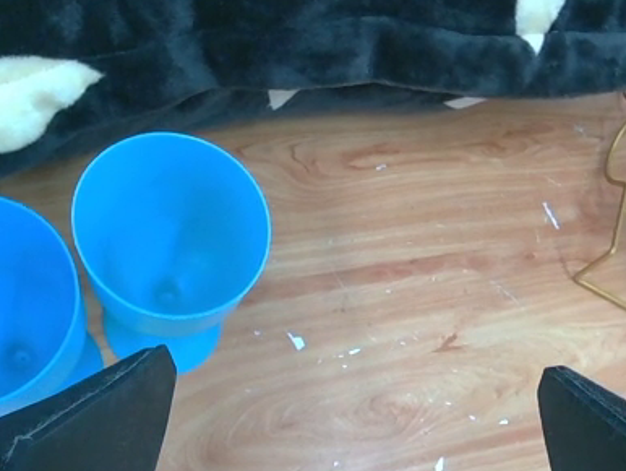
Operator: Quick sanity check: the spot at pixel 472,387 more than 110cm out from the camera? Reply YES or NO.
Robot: NO.
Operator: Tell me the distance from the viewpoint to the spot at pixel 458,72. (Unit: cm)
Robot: 39.3
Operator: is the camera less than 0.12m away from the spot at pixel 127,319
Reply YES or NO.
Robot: NO.
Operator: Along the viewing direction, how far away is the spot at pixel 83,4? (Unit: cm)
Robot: 30.8
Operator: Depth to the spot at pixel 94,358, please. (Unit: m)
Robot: 0.399
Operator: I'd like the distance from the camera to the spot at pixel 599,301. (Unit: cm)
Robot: 51.6
